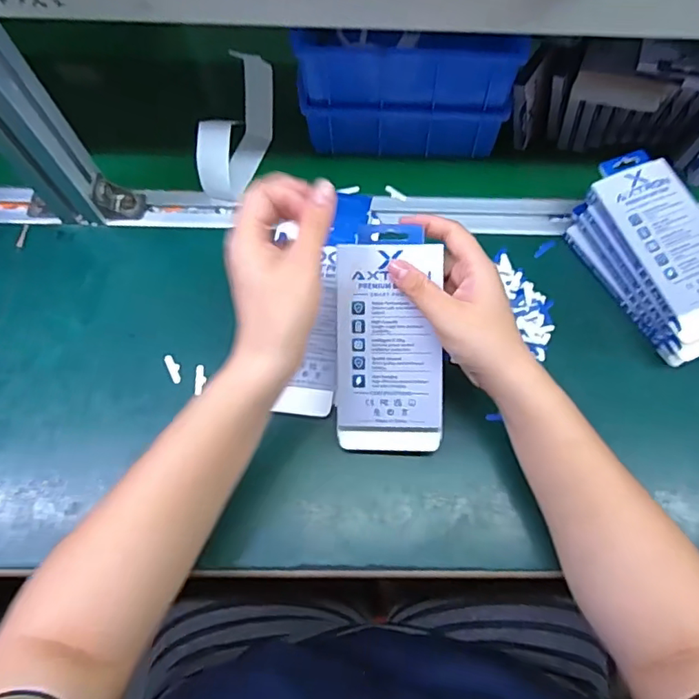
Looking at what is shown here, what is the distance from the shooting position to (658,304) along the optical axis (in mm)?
419

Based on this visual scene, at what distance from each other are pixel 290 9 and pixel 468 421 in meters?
0.333

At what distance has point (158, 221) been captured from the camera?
1.731 feet

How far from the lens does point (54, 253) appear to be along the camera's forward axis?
0.511 m

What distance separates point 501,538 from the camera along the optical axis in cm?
40.3

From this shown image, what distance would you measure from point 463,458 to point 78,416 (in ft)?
1.027

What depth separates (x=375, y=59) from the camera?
0.449 metres

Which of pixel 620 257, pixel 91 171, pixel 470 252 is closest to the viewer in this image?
pixel 470 252

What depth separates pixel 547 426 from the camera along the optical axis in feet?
1.160

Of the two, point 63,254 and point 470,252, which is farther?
point 63,254

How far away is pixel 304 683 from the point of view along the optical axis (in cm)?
31.1

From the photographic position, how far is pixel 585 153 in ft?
1.743

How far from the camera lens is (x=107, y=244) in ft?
1.679

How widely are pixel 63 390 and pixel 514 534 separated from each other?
15.01 inches

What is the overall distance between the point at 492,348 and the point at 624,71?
11.70 inches

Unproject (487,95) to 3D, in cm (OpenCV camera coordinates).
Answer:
(12.5, -22.9, 46.3)

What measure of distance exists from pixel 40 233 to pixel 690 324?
22.74 inches

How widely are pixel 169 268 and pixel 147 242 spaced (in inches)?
1.58

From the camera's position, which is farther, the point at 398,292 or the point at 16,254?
the point at 16,254

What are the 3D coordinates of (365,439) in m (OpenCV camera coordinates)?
(0.014, 0.069, 0.414)

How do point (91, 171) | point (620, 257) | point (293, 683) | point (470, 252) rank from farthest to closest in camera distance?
point (91, 171), point (620, 257), point (470, 252), point (293, 683)

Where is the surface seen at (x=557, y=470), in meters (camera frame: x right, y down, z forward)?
(0.142, 0.082, 0.354)
